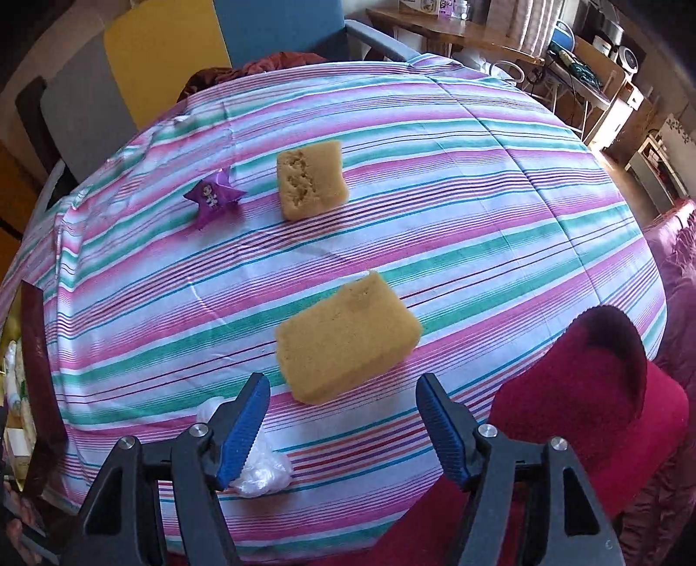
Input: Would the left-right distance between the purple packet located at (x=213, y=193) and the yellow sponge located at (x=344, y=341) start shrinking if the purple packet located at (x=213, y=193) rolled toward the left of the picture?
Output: no
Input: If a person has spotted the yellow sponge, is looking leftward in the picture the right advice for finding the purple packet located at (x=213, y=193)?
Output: yes
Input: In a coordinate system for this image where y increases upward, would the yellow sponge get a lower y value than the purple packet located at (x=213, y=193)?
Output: yes
